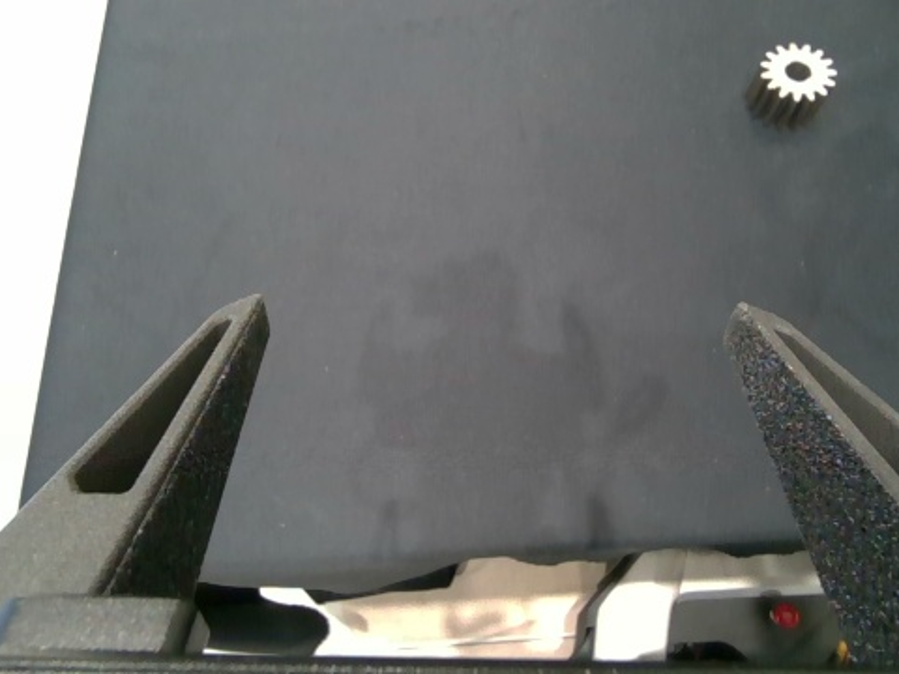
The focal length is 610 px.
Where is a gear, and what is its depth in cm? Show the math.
Pixel: (795, 81)
Endpoints: (760, 67), (820, 102)
Apparent span = √((820 − 760)² + (102 − 67)²) = 69 px
Physical span ≈ 3.9 cm
Distance = focal length × physical span ÷ apparent span = 610 × 3.9 ÷ 69 = 34.5 cm
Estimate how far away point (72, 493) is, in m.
0.076
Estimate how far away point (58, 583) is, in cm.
6.5
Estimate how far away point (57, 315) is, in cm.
36.6
